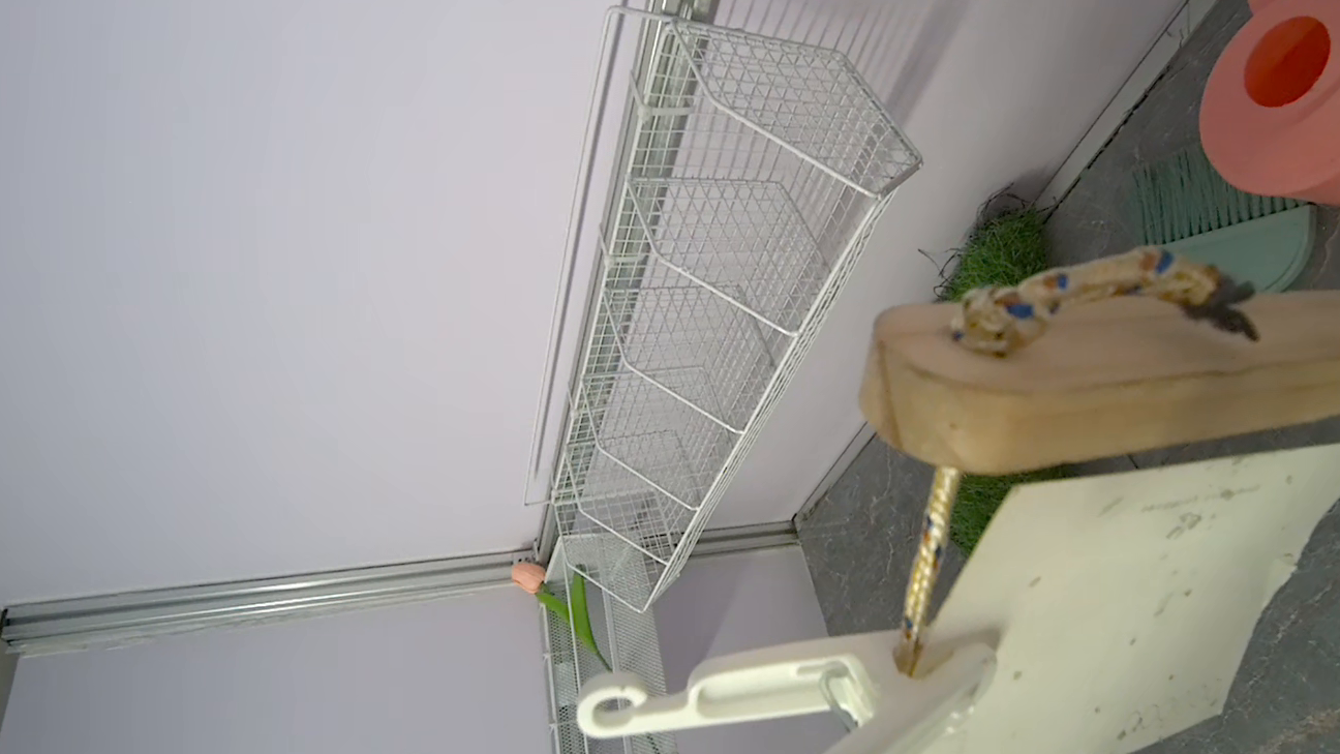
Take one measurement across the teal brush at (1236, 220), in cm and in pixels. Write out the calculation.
Physical size: about 13.7 cm
Edge pixels: (1132, 178), (1310, 251)
Size in the image = sqrt((1310 - 1132)^2 + (251 - 178)^2) = 192 px
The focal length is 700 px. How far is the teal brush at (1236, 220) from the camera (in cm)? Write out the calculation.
Depth = focal length * physical size / size in the image = 700 * 13.7 / 192 = 49.9 cm
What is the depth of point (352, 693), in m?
0.839
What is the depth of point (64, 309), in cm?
46.5
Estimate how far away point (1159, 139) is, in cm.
53.2
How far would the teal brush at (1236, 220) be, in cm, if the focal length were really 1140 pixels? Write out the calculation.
Depth = focal length * physical size / size in the image = 1140 * 13.7 / 192 = 81.3 cm
